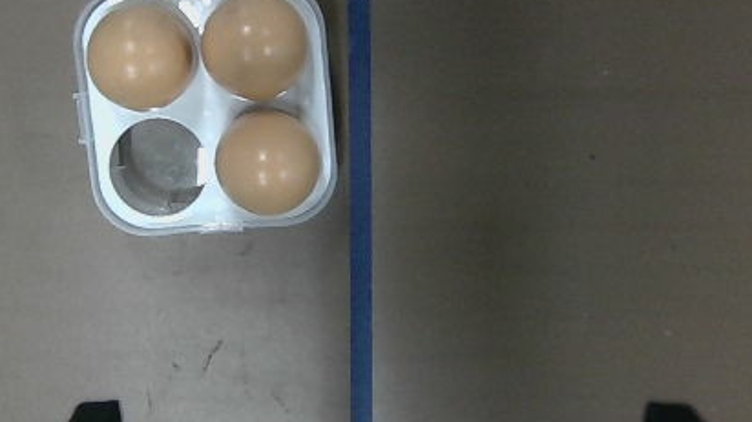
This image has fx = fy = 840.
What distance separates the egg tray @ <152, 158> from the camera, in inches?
Roughly 14.4 inches.
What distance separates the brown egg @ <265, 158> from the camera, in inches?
Roughly 12.5 inches.
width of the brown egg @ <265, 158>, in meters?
Roughly 0.039 meters.
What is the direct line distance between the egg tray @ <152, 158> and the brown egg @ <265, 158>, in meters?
Roughly 0.069 meters.
